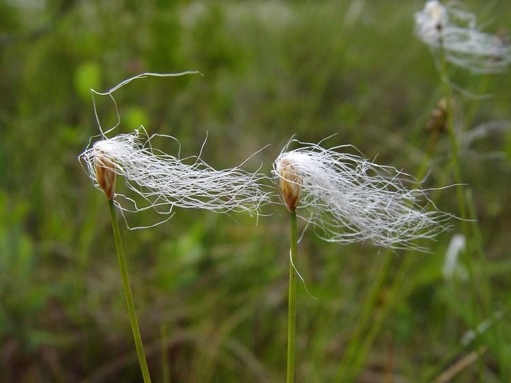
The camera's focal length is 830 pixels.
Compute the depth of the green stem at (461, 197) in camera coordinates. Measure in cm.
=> ~14.7cm
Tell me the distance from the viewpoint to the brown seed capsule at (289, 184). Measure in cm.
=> ~10.2cm
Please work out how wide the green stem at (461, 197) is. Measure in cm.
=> ~0.1cm
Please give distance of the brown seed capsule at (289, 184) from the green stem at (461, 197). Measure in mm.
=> ~55mm
